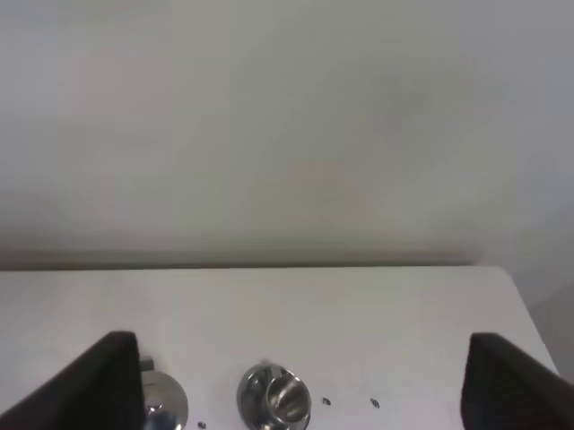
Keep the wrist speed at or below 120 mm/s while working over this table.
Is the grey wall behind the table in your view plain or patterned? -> Plain
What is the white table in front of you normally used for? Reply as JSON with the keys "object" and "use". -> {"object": "white table", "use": "holding things on its flat top"}
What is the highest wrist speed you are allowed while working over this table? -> 120 mm/s
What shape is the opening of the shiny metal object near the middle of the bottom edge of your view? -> Round
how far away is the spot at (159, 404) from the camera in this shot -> 52.3 cm
